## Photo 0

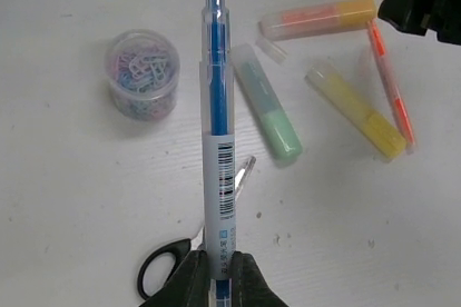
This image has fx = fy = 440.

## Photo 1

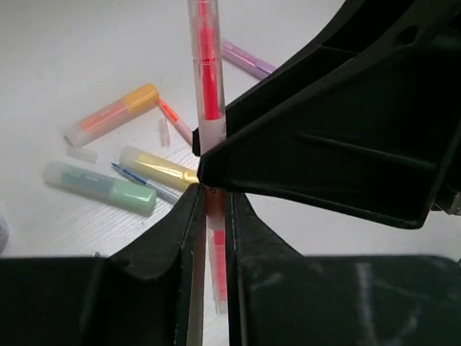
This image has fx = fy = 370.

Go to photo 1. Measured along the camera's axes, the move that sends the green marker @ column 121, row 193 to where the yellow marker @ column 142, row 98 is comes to 0.8 centimeters right, 10.7 centimeters up and 5.8 centimeters forward.
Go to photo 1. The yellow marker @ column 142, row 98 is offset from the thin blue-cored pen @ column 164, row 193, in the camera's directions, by 3.3 centimeters left, 10.9 centimeters up and 3.8 centimeters forward.
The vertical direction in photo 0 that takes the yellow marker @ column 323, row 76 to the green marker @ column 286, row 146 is down.
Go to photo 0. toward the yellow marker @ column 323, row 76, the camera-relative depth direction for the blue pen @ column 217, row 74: farther
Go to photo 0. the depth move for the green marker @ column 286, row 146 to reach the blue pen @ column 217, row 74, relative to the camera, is closer
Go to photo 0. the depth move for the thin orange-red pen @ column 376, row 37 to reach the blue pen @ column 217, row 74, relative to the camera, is closer
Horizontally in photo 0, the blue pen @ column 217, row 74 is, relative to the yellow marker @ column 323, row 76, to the left.
